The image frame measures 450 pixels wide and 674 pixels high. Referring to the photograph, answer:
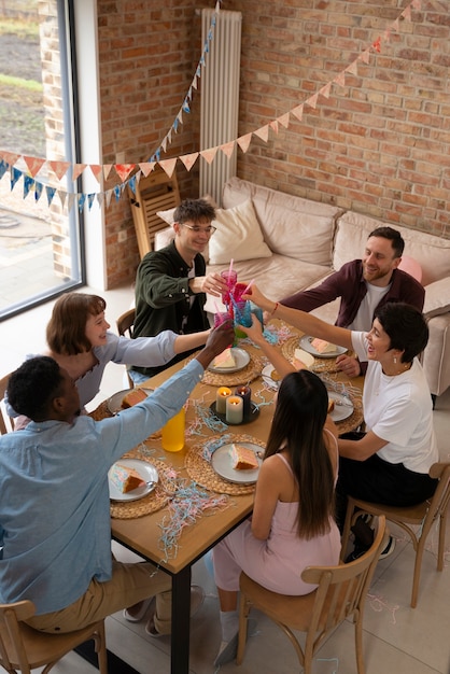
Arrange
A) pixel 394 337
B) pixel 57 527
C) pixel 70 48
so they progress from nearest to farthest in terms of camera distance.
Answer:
1. pixel 57 527
2. pixel 394 337
3. pixel 70 48

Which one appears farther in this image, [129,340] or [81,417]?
[129,340]

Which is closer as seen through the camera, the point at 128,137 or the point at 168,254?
the point at 168,254

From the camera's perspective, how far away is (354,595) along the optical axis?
2.56 metres

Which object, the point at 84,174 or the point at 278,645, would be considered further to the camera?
the point at 84,174

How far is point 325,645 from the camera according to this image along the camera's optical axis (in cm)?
299

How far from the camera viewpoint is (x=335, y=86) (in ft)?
17.6

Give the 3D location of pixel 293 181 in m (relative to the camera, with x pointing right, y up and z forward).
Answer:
(0.52, 1.19, 5.84)

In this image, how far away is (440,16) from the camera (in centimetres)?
478

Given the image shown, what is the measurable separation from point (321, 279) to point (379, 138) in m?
1.06

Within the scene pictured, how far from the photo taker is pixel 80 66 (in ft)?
16.9

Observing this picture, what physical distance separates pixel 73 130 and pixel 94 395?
8.60 ft

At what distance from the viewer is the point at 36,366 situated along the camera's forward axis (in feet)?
7.55

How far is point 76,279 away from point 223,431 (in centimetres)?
323

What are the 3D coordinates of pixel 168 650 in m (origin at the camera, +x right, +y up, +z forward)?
(-0.22, -1.21, 2.94)

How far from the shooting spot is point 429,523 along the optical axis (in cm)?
304

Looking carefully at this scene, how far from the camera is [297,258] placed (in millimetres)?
5527

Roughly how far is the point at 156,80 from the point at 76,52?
69cm

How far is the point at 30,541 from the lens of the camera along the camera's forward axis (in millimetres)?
2326

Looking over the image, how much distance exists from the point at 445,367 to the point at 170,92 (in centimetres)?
295

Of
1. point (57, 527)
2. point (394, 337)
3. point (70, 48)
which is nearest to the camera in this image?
point (57, 527)

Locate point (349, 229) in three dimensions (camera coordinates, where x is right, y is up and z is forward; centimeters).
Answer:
(85, 74, 525)

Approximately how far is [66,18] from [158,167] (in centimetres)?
127
